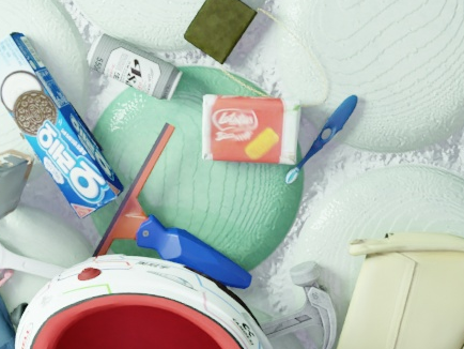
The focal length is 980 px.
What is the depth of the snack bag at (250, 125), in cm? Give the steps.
Edge pixels: (201, 130), (299, 130)
Physical size across the line of sight ≈ 11.4 cm
Size in the image = 299 - 201 = 98 px
Distance = focal length * physical size / size in the image = 980 * 11.4 / 98 = 114.0 cm
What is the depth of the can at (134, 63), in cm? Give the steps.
Edge pixels: (90, 49), (177, 85)
Physical size across the line of sight ≈ 11.0 cm
Size in the image = sqrt((177 - 90)^2 + (85 - 49)^2) = 94 px
Distance = focal length * physical size / size in the image = 980 * 11.0 / 94 = 114.7 cm
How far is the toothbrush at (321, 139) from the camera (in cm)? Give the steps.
Edge pixels: (356, 95), (290, 184)
Physical size across the line of sight ≈ 13.0 cm
Size in the image = sqrt((356 - 290)^2 + (184 - 95)^2) = 111 px
Distance = focal length * physical size / size in the image = 980 * 13.0 / 111 = 114.8 cm
